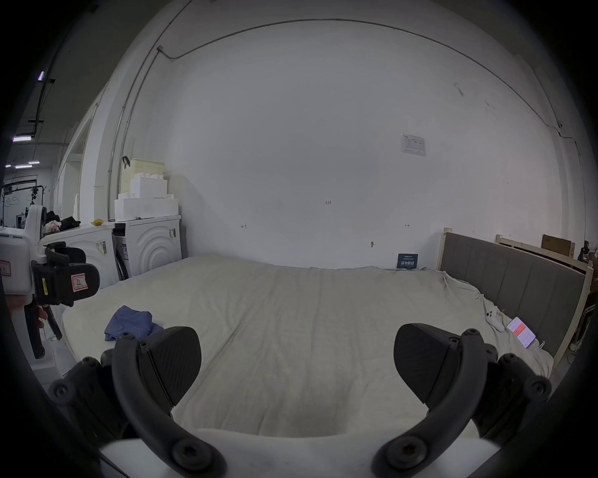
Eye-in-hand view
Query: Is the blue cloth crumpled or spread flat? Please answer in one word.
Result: Crumpled
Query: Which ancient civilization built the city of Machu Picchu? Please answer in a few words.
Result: The Inca civilization
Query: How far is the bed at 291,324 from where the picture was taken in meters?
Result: roughly 0.58 m
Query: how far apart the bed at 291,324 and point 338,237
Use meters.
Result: roughly 0.82 m
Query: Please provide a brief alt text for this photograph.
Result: Robot gripper facing a bed against a white wall
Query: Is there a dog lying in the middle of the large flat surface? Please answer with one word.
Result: No
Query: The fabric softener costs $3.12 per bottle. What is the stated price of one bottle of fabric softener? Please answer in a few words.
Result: $3.12 per bottle
